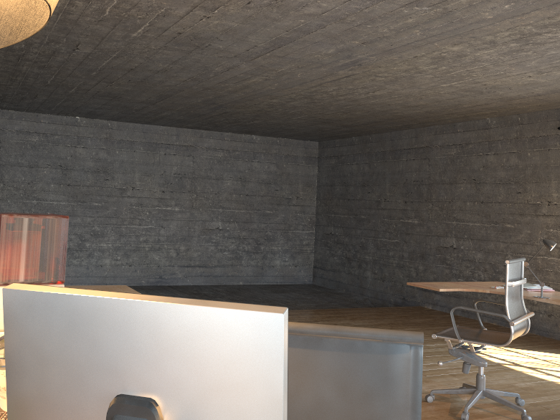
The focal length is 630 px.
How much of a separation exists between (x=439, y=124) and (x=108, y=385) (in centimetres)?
816

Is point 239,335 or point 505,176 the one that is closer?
point 239,335

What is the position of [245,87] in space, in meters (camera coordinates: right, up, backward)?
(-0.36, 1.29, -6.55)

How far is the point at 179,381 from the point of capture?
98cm

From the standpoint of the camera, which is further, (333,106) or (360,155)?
(360,155)

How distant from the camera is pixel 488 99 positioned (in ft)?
21.8

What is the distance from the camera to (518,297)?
4.34 m

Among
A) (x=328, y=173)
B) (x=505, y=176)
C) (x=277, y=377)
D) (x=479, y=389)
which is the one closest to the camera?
(x=277, y=377)

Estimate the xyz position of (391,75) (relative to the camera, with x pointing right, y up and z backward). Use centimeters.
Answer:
(101, 122, -569)

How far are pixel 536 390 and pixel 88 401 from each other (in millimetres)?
4576

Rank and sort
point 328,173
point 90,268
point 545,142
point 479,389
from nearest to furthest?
1. point 479,389
2. point 545,142
3. point 90,268
4. point 328,173

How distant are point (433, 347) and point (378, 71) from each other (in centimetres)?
271

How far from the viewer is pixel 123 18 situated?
424 centimetres

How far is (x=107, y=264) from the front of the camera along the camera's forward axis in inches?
391

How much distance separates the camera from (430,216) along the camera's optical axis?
29.0 feet

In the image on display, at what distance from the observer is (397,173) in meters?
9.52

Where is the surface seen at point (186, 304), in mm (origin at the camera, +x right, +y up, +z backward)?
(-139, -141, -955)

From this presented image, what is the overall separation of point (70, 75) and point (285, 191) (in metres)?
5.58

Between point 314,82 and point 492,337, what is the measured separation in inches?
118

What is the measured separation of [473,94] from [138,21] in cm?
366

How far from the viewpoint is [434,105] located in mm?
7138

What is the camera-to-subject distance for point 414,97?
675cm

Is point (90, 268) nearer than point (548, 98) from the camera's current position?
No
